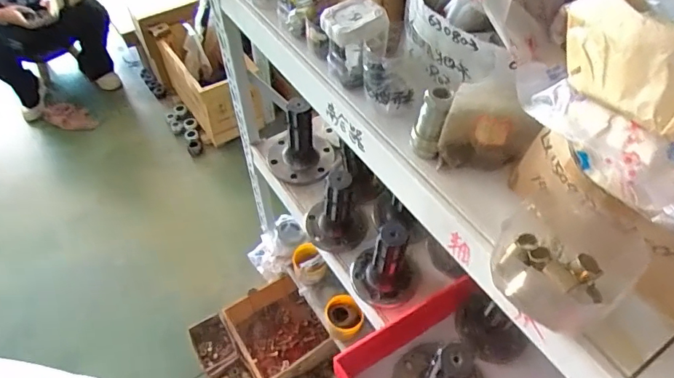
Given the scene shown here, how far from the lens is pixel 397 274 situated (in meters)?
0.795

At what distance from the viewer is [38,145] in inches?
71.35

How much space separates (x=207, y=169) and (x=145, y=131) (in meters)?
0.307

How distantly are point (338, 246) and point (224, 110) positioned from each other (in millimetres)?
1129

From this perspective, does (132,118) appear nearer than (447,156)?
No

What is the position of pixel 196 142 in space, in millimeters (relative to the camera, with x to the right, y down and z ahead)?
(-551, -182, 1875)

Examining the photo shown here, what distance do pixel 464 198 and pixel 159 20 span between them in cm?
166.2

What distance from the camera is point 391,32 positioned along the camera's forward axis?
51.0 cm

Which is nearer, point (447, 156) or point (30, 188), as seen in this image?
point (447, 156)

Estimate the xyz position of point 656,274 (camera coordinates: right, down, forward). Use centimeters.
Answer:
(23.0, 6.2, 34.4)

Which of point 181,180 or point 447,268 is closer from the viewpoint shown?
point 447,268

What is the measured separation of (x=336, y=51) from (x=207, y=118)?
1.426 metres

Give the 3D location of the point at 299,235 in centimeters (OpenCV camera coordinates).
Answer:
(-9.5, 11.9, 121.1)

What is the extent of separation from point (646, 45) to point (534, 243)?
182 mm

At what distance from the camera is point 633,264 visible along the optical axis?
340mm

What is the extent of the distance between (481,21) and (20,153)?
1904 mm

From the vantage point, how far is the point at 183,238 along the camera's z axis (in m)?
1.815

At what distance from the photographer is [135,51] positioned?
6.584 feet

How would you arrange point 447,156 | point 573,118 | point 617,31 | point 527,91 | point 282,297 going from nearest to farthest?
point 617,31, point 573,118, point 527,91, point 447,156, point 282,297

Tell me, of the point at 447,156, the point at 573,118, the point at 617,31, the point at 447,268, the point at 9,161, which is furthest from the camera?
the point at 9,161

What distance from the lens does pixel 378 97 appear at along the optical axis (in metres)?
0.497

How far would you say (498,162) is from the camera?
461 mm

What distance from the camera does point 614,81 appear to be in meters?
0.288
